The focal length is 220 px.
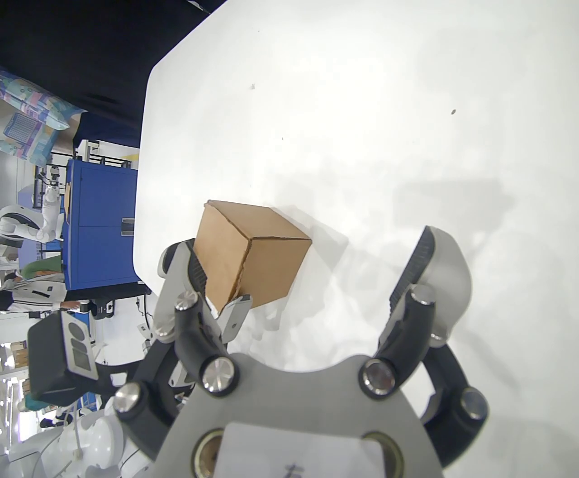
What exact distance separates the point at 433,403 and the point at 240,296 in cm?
14.9

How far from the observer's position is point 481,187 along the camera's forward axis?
0.146m

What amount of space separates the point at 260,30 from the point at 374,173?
10.76 inches

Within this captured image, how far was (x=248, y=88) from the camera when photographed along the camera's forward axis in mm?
302

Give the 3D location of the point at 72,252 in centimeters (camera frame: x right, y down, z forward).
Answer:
(-110.7, 13.6, 93.3)

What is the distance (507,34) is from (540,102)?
5.5 cm

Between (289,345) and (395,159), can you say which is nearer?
(395,159)

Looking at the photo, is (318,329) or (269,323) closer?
(318,329)

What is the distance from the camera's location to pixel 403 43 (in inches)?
6.97

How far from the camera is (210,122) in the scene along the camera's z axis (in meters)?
0.363

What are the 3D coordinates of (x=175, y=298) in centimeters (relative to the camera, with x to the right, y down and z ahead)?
(-5.0, 2.9, 8.2)

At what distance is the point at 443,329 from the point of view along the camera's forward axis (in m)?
0.074

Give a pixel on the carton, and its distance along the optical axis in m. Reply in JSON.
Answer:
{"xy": [267, 267], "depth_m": 0.194}

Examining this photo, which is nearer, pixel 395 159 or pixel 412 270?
pixel 412 270

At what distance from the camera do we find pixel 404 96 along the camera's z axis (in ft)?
0.580

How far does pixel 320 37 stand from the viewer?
228 mm

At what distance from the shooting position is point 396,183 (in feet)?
0.587

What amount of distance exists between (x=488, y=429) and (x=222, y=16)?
602mm
